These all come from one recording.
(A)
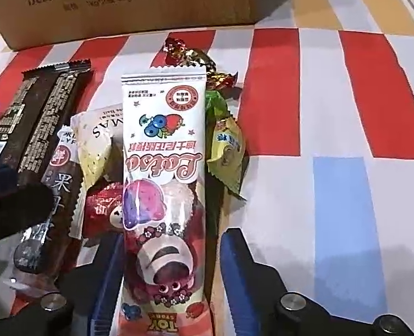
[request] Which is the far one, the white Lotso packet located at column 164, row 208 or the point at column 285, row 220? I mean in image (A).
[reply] The point at column 285, row 220 is more distant.
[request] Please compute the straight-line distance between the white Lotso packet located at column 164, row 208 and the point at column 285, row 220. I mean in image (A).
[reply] That's roughly 5.8 cm.
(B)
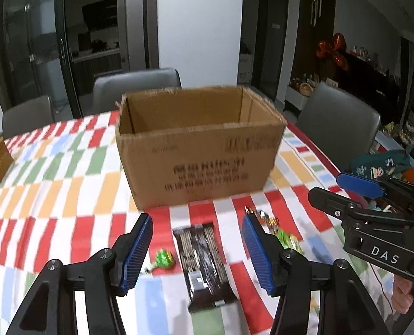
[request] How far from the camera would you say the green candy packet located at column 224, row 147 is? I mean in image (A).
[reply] I'd estimate 15.1 cm.
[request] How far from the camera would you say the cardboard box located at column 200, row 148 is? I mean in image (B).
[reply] 24.1 cm from the camera.
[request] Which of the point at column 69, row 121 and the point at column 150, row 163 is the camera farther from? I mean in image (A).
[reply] The point at column 69, row 121 is the farther one.
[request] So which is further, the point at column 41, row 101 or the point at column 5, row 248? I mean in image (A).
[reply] the point at column 41, row 101
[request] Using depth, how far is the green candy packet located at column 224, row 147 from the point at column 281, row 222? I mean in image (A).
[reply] 4.4 cm
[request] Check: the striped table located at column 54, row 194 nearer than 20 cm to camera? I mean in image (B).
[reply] nope
